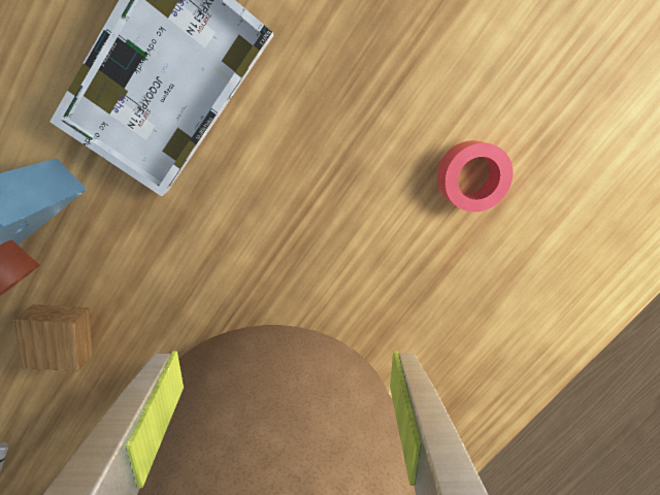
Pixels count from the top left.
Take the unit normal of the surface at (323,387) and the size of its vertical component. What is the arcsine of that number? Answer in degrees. 3
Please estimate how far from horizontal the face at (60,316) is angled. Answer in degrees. 90
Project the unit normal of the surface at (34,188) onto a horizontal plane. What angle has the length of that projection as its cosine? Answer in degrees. 0
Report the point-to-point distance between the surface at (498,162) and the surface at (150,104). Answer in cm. 25
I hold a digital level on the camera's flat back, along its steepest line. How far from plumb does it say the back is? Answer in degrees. 69
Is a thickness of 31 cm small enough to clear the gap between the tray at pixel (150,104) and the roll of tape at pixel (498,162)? no
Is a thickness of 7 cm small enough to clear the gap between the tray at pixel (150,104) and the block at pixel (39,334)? yes
